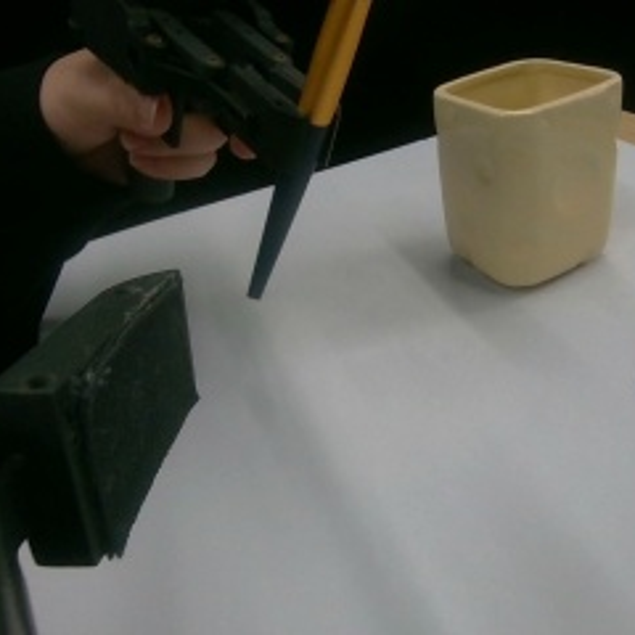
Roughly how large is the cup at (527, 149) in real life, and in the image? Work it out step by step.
Physical size ≈ 14.0 cm
Edge pixels: (527, 59), (527, 284)
Size in pixels = 284 − 59 = 225 px
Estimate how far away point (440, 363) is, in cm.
31.2
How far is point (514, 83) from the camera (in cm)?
35.7
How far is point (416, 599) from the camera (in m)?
0.209
